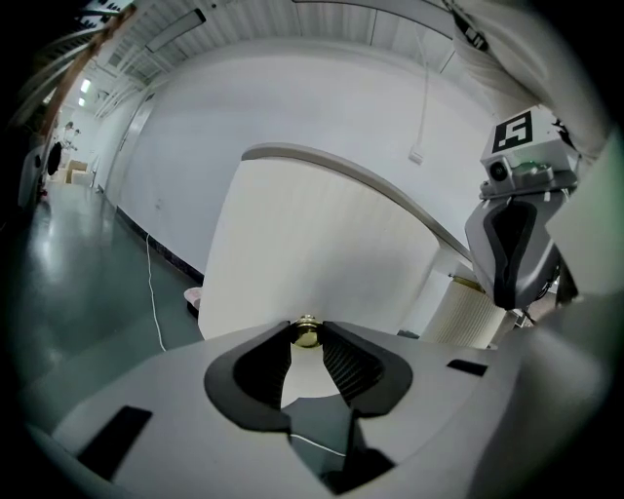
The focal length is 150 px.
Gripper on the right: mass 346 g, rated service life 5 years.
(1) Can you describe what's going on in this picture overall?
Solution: A wide fisheye view shows a gripper with black ribbed fingers at a gold-coloured knob on a pale cabinet-like piece of furniture. A second grey and black gripper is visible on the right. Behind them are a plain white wall and a shiny green floor stretching away to the left.
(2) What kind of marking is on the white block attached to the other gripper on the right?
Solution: It has a black square marker with a white pattern inside it.
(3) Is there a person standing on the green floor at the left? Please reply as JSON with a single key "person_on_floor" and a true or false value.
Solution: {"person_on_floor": false}
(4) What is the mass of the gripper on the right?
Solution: 346 g
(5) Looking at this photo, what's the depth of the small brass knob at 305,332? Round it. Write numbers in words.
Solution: ten centimetres
